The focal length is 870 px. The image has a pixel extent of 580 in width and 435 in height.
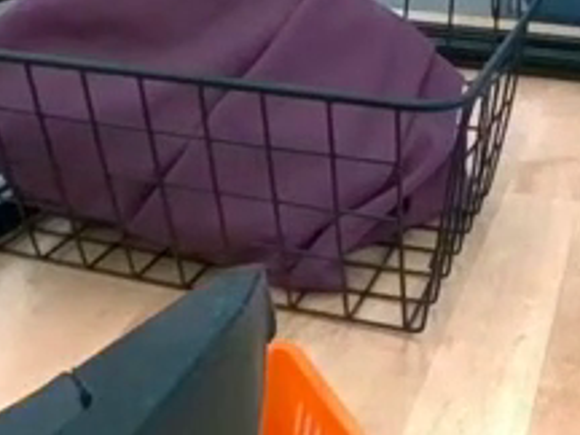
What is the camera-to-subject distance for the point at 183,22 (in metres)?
0.445

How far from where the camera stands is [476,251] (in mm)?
475

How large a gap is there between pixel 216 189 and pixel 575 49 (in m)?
0.459

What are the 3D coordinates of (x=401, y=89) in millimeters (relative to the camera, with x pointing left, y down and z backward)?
(-60, -68, -460)

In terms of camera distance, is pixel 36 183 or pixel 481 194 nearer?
pixel 36 183

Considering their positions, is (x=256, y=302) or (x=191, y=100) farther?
(x=191, y=100)

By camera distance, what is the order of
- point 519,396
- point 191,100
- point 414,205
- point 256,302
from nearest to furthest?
1. point 256,302
2. point 519,396
3. point 191,100
4. point 414,205

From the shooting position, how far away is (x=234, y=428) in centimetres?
9.2

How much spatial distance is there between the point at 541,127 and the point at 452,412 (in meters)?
0.327

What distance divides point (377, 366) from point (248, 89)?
13.4 centimetres

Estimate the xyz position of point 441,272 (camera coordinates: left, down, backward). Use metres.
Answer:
(-0.076, 0.027, -0.433)

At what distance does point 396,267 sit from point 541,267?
0.259 feet

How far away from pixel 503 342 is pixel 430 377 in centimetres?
4.3

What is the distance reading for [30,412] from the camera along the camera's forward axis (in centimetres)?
7.2

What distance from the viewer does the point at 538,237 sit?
1.589 feet

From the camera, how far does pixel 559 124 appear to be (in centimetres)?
63.3

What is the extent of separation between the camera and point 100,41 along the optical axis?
0.440 m

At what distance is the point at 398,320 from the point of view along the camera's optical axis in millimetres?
419

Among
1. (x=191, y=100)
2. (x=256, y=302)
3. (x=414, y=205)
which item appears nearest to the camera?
(x=256, y=302)

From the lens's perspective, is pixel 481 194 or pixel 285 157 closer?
pixel 285 157

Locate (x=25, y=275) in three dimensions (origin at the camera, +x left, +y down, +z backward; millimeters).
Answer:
(134, 29, -469)

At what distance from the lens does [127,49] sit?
44.2 cm

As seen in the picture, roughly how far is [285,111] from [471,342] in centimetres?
13.9
